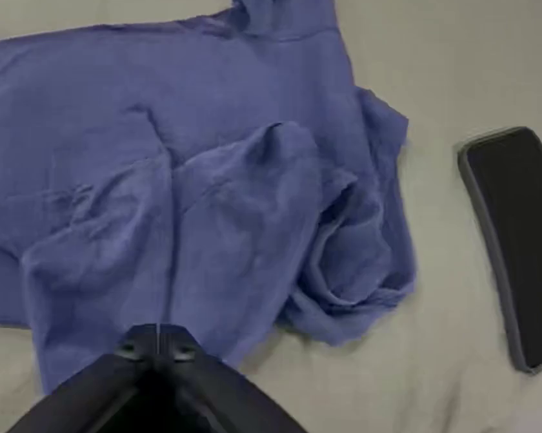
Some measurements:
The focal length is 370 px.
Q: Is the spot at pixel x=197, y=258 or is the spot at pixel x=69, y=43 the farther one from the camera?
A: The spot at pixel x=69, y=43.
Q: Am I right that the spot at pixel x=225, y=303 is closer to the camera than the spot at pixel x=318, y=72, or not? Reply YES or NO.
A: YES.
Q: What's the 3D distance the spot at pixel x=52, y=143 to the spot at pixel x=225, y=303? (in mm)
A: ~195 millimeters.
